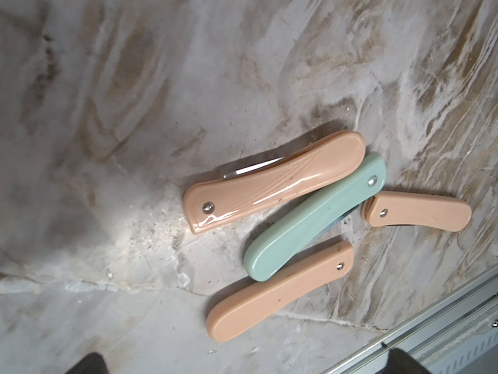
Give the true size of the green knife at (315, 215) along its longest axis.
=> 9.6 cm
Can you tell how far the green knife at (315, 215) is from the camera?
=> 15.4 cm
